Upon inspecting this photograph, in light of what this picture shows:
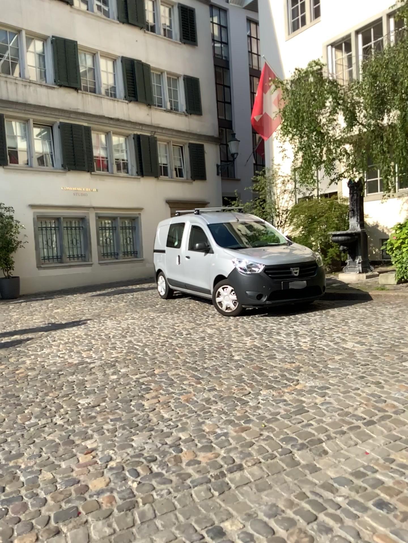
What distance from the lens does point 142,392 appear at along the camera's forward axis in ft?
12.9

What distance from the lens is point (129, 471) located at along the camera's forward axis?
2.66 metres

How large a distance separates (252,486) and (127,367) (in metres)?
2.54

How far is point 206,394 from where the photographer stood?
375cm

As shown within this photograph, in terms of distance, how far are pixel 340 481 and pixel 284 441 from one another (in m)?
0.52

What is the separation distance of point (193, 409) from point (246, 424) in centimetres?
50

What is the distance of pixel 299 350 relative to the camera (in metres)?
4.72

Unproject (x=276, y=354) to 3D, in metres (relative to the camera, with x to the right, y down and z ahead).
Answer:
(0.74, 0.87, 4.66)

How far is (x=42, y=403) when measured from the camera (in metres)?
3.84

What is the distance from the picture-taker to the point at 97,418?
3453 mm

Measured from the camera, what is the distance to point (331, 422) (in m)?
3.05

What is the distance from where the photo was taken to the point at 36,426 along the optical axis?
3.38 meters

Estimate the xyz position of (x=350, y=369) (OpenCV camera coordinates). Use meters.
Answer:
(1.29, 0.88, 4.00)

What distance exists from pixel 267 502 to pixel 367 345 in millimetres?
2747

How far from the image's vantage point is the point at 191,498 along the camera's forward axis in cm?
237

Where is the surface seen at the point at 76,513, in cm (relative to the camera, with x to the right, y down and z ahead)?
(-65, 124, 230)
